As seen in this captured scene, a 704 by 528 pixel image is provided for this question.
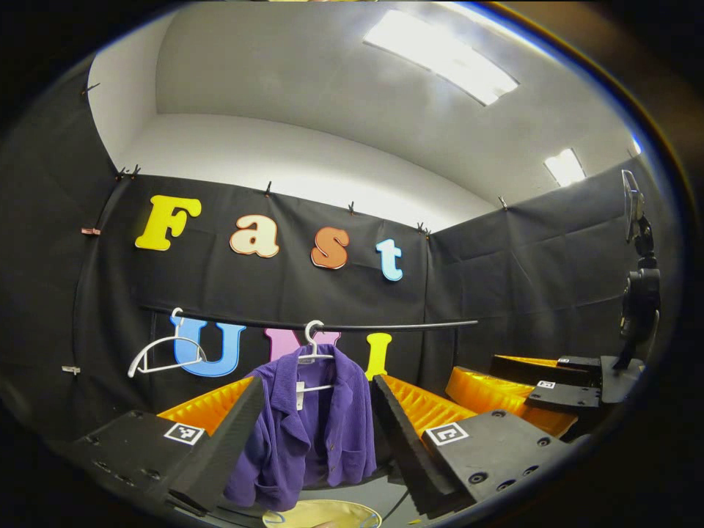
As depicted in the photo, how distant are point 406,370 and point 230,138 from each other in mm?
2588

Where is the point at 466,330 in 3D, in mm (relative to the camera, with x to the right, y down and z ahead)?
(530, 333, 941)

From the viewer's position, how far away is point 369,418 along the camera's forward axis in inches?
20.37

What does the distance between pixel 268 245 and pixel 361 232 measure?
537mm

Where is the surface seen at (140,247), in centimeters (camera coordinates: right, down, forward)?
(-94.6, -9.4, 73.5)

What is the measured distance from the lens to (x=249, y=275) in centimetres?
95.3

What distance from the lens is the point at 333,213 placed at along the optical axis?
1284 millimetres

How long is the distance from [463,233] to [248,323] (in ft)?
3.634

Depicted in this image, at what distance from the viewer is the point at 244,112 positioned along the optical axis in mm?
1893

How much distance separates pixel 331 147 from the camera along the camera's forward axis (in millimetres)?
2175

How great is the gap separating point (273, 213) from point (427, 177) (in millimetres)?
2058

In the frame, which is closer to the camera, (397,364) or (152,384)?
(152,384)

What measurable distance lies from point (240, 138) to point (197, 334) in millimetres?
2077

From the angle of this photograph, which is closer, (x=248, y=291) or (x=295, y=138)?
(x=248, y=291)

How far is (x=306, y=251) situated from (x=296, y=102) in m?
1.969

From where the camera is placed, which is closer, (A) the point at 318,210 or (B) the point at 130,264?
(B) the point at 130,264

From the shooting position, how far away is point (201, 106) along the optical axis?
166.9 centimetres

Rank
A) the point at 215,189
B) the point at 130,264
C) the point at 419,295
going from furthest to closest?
1. the point at 419,295
2. the point at 215,189
3. the point at 130,264

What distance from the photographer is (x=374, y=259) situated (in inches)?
50.16

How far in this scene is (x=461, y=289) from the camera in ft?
3.378

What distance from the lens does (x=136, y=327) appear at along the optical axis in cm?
62.6

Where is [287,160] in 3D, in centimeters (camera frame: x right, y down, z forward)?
(-55.6, -107.1, 187.8)

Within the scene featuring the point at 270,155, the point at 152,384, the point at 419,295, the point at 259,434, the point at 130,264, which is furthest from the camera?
the point at 270,155
